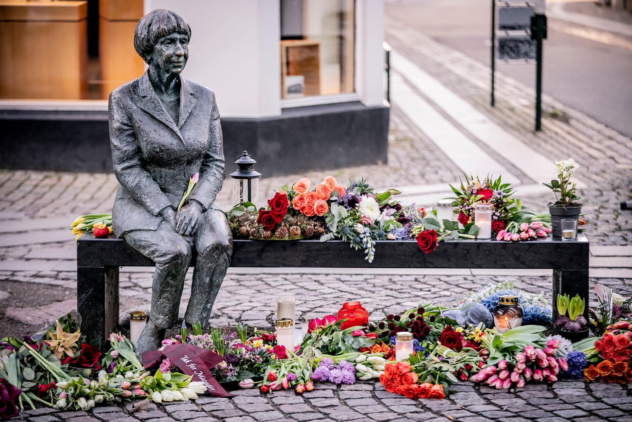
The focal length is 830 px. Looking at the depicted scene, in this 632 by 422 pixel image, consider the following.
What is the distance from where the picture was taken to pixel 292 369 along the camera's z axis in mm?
4730

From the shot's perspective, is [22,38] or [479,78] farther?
[479,78]

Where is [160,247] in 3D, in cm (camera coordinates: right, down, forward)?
(-91, 21, 487)

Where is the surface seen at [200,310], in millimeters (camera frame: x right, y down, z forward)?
(-692, 595, 5023)

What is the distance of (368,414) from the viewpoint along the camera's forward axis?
14.2ft

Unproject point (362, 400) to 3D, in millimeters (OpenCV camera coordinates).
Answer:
(250, 1024, 4520)

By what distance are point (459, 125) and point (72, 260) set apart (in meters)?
7.62

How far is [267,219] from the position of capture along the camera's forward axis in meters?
5.11

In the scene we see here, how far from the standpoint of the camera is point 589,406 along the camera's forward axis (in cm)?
436

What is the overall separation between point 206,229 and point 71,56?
6.86 meters

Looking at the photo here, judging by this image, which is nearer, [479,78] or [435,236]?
[435,236]

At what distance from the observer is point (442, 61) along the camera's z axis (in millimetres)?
19328

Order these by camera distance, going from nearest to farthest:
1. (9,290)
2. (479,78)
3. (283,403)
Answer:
(283,403)
(9,290)
(479,78)

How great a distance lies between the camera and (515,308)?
200 inches

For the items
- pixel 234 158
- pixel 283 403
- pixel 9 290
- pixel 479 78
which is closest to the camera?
pixel 283 403

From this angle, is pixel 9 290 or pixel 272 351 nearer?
pixel 272 351

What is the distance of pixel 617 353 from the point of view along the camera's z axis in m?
4.68

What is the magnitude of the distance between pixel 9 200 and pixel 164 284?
5.04 meters

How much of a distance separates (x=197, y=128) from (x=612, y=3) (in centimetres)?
2757

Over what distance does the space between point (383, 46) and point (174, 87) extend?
6.39m

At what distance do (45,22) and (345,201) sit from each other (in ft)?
23.3

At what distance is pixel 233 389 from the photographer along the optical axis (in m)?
4.69

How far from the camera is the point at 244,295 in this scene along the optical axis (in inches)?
256
